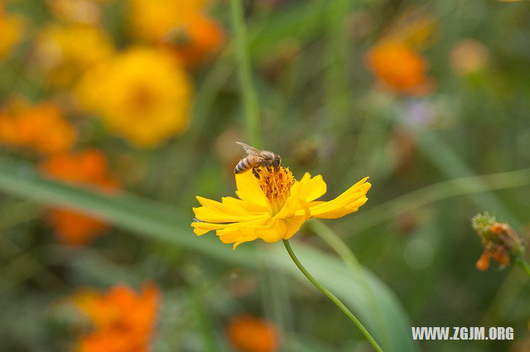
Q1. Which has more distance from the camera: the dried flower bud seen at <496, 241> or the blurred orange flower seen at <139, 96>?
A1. The blurred orange flower, I'd say.

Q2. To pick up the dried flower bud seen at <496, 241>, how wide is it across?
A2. 1.3 centimeters or so.

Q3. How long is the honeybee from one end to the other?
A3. Probably 1.3 centimeters.

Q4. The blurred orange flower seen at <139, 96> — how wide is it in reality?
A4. 5.0 centimeters

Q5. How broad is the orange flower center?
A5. It measures about 1.0 centimeters.

